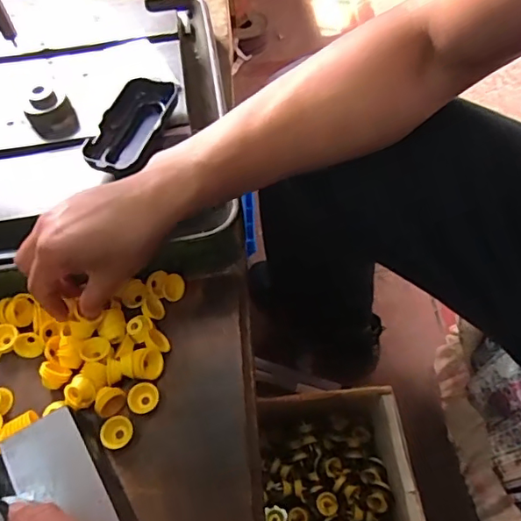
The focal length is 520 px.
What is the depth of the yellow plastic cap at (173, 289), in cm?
46.6
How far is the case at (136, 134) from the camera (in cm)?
47.2
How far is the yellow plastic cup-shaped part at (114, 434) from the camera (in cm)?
40.4
